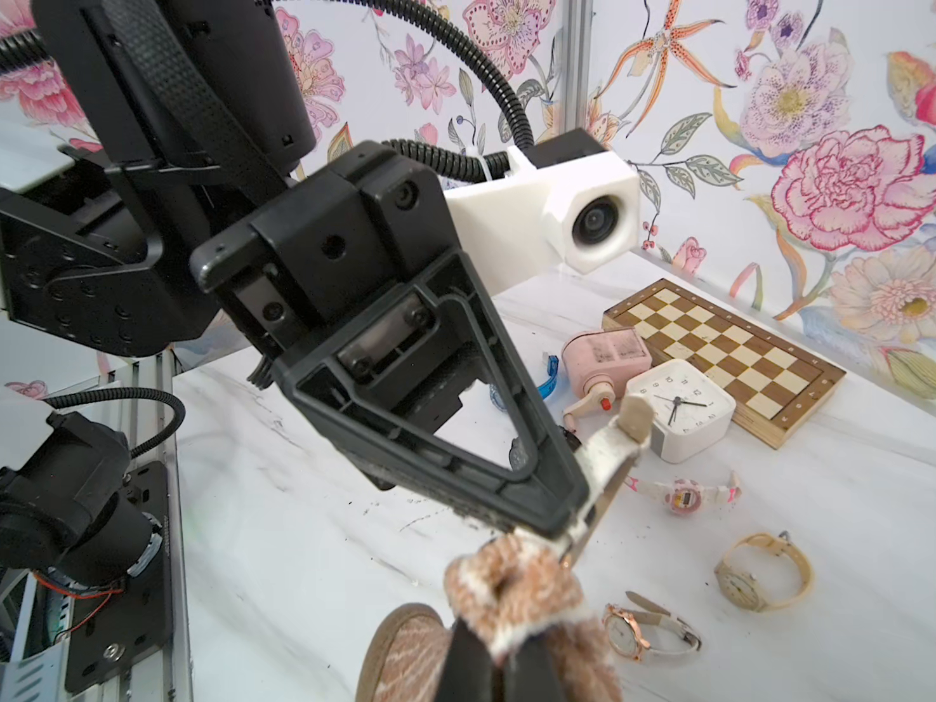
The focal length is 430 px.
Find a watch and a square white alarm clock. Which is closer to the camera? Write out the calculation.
Watch: pixel (738, 585), depth ≈ 33.1 cm
Square white alarm clock: pixel (692, 405), depth ≈ 43.6 cm
Depths: 33.1 < 43.6
Closer: watch
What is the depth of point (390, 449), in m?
0.11
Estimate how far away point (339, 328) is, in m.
0.12
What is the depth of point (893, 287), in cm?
48.2
